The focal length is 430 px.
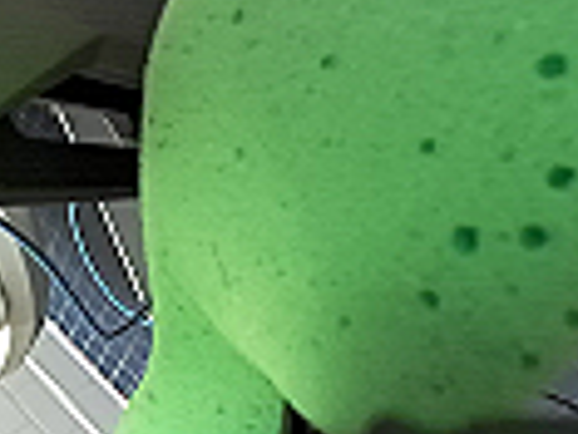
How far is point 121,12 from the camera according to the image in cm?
12.3

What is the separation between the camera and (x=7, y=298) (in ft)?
1.57

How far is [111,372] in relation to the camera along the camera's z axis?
1013mm

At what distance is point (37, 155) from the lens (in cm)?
11.4

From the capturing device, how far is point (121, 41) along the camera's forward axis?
125mm

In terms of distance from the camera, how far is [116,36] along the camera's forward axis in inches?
4.84

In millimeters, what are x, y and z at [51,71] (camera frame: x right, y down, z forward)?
(-61, -38, 106)

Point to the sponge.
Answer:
[402,204]

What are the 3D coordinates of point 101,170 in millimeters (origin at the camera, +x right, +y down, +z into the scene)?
(-62, -15, 137)

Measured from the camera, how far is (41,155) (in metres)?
0.12

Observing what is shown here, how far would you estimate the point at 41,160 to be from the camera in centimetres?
11.6
